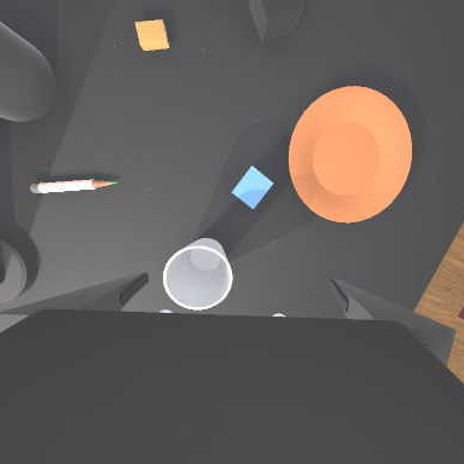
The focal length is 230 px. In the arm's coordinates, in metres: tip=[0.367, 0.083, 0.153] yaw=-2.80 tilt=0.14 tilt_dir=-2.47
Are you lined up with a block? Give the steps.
Block: pixel (251, 187)
Where the gripper would land: (232, 224)
Error right in the image ≈ 0.023 m
Error up in the image ≈ 0.052 m
Image right, in the arm's axes = (cos(yaw), sin(yaw)) = (cos(-2.80), sin(-2.80)) = (-0.942, -0.335)
Image up, in the arm's axes = (-sin(yaw), cos(yaw)) = (0.335, -0.942)
Move = error right × image right + error up × image up = 0.023 × (-0.942, -0.335) + 0.052 × (0.335, -0.942) = (-0.004, -0.057) m
Goal = tip + move = (0.367, 0.083) + (-0.004, -0.057) = (0.363, 0.026) m
Distance to move = √((-0.004)² + (-0.057)²) = 0.057 m
Lined up (within 0.02 m)? 0.057 ≥ 0.02, so no
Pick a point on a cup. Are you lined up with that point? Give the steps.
Cup: pixel (198, 274)
Where the gripper would land: (232, 224)
Error right in the image ≈ -0.045 m
Error up in the image ≈ -0.068 m
Image right, in the arm's axes = (cos(yaw), sin(yaw)) = (cos(-2.80), sin(-2.80)) = (-0.942, -0.335)
Image up, in the arm's axes = (-sin(yaw), cos(yaw)) = (0.335, -0.942)
Move = error right × image right + error up × image up = -0.045 × (-0.942, -0.335) + (-0.068) × (0.335, -0.942) = (0.020, 0.079) m
Goal = tip + move = (0.367, 0.083) + (0.020, 0.079) = (0.387, 0.162) m
Distance to move = √(0.020² + 0.079²) = 0.081 m
Lined up (within 0.02 m)? 0.081 ≥ 0.02, so no
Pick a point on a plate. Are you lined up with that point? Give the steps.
Plate: pixel (349, 154)
Where the gripper would land: (232, 224)
Error right in the image ≈ 0.165 m
Error up in the image ≈ 0.106 m
Image right, in the arm's axes = (cos(yaw), sin(yaw)) = (cos(-2.80), sin(-2.80)) = (-0.942, -0.335)
Image up, in the arm's axes = (-sin(yaw), cos(yaw)) = (0.335, -0.942)
Move = error right × image right + error up × image up = 0.165 × (-0.942, -0.335) + 0.106 × (0.335, -0.942) = (-0.120, -0.155) m
Goal = tip + move = (0.367, 0.083) + (-0.120, -0.155) = (0.247, -0.072) m
Distance to move = √((-0.120)² + (-0.155)²) = 0.196 m
Lined up (within 0.02 m)? 0.196 ≥ 0.02, so no
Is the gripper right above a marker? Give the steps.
Marker: pixel (68, 185)
Where the gripper would land: (232, 224)
Error right in the image ≈ -0.203 m
Error up in the image ≈ 0.047 m
Image right, in the arm's axes = (cos(yaw), sin(yaw)) = (cos(-2.80), sin(-2.80)) = (-0.942, -0.335)
Image up, in the arm's axes = (-sin(yaw), cos(yaw)) = (0.335, -0.942)
Move = error right × image right + error up × image up = -0.203 × (-0.942, -0.335) + 0.047 × (0.335, -0.942) = (0.207, 0.024) m
Goal = tip + move = (0.367, 0.083) + (0.207, 0.024) = (0.574, 0.107) m
Distance to move = √(0.207² + 0.024²) = 0.208 m
Lined up (within 0.02 m)? 0.208 ≥ 0.02, so no
